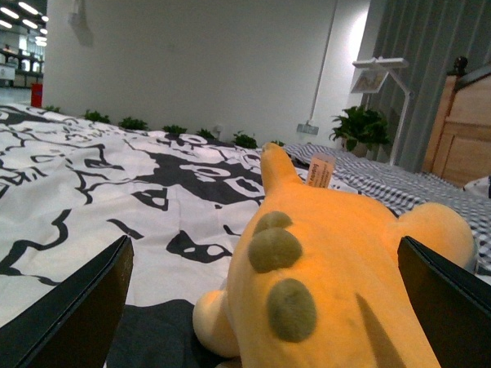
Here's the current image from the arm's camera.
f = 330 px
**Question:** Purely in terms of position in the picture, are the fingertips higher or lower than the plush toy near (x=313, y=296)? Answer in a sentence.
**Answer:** In the picture, the fingertips appear higher than the plush toy near (x=313, y=296).

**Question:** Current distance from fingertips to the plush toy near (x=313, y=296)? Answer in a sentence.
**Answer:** From the fingertips, the distance to the plush toy near (x=313, y=296) comes to 28 mm.

